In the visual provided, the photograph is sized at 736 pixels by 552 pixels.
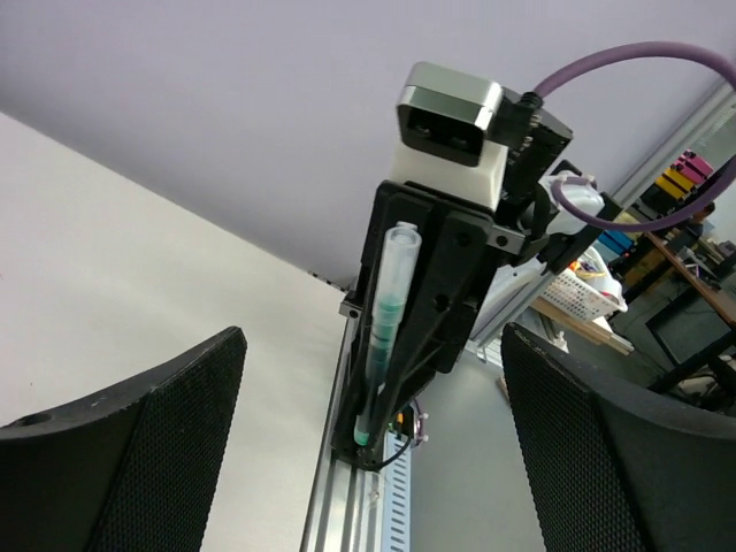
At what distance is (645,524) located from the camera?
70 mm

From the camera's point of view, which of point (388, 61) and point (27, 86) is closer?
point (388, 61)

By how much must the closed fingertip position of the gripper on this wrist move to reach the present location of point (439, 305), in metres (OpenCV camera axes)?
(0.033, -0.005, 0.071)

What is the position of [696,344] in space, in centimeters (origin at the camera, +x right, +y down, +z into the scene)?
(268.3, 55.2, 371.9)

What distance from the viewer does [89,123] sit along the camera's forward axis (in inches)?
29.91

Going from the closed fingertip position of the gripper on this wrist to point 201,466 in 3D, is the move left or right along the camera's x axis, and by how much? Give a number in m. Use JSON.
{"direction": "left", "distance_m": 0.042}

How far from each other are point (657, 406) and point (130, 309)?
601 mm

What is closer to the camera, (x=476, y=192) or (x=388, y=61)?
(x=476, y=192)

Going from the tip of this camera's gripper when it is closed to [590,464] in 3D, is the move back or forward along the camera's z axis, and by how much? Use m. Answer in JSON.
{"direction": "back", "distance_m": 0.064}

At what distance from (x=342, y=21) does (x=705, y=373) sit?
4.136 m

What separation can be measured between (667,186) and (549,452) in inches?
220.68

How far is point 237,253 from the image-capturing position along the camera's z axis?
75.5cm

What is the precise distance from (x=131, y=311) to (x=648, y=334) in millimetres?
4607

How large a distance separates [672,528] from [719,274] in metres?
4.876

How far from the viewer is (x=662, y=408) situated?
0.261 ft

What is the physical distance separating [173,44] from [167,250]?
317 millimetres

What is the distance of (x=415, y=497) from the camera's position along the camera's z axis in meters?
0.591

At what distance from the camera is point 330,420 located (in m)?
0.606

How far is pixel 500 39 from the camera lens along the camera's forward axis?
2.121ft

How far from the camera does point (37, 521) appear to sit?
6.2 centimetres

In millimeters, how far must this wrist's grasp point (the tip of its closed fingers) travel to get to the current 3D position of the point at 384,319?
24

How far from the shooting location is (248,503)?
472 mm

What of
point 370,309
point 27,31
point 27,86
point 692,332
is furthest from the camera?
point 692,332

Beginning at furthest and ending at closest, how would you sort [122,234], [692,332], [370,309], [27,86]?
[692,332] → [27,86] → [122,234] → [370,309]

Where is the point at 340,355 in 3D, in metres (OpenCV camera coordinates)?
(-0.053, 0.122, 0.709)

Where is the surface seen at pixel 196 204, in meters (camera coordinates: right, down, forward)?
(-0.328, -0.136, 0.825)

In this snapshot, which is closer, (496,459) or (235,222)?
(496,459)
